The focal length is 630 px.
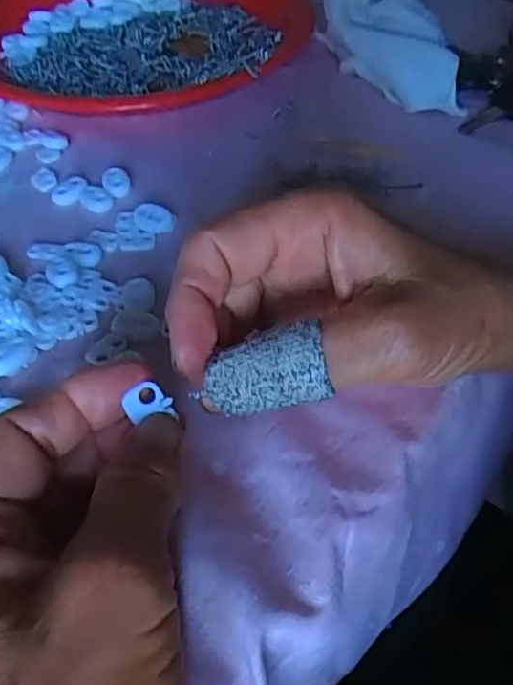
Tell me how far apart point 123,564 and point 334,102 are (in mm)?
370

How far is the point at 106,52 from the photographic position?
480 mm

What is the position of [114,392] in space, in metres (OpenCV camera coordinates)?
(-0.042, 0.015, 0.189)

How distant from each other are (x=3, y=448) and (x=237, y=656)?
94mm

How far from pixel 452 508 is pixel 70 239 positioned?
0.761 feet

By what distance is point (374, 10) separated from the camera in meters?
0.431

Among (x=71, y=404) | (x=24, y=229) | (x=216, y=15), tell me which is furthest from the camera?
(x=216, y=15)

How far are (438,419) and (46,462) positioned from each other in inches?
6.05

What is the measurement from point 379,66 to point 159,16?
208mm

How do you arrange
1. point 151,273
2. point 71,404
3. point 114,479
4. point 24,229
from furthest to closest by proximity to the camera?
1. point 24,229
2. point 151,273
3. point 71,404
4. point 114,479

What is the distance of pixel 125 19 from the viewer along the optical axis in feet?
1.688

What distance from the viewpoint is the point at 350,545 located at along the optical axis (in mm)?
219

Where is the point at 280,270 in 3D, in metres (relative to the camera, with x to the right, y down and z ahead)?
(0.008, -0.024, 0.216)

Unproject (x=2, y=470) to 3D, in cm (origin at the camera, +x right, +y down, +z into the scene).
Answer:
(-6.7, 3.4, 16.6)

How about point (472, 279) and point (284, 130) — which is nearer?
point (472, 279)

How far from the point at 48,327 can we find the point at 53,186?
0.121 m

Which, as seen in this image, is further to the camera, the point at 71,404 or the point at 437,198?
the point at 437,198

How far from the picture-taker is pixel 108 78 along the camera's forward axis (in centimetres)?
45.1

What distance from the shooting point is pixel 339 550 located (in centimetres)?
21.6

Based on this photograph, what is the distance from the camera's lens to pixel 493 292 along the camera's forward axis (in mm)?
212

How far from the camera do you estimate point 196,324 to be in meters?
0.198

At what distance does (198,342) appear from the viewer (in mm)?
198

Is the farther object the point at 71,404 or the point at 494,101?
the point at 494,101
